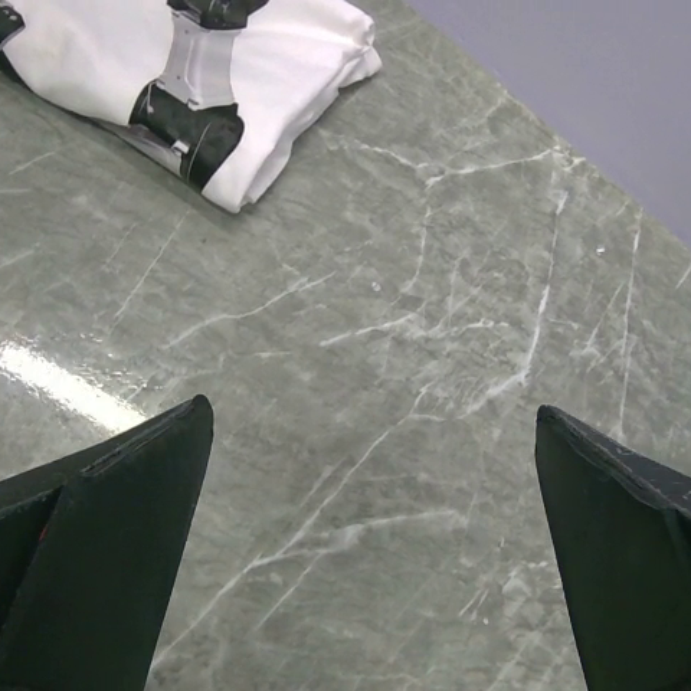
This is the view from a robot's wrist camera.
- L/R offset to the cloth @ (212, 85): 0.11 metres to the left
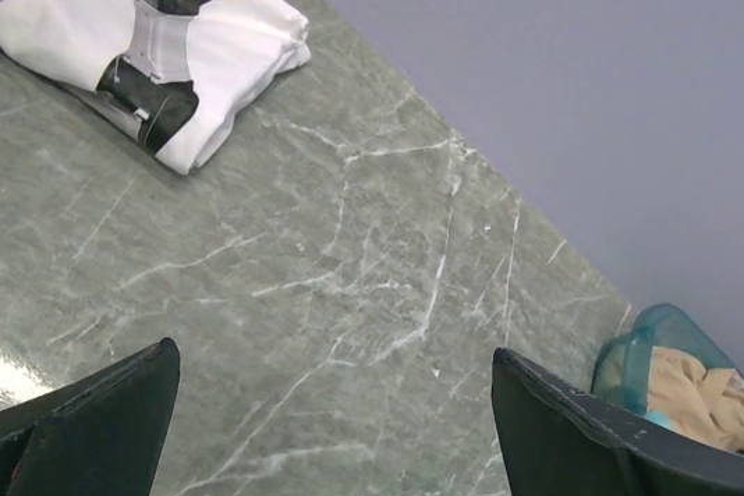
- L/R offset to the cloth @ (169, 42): 0.14 metres to the left
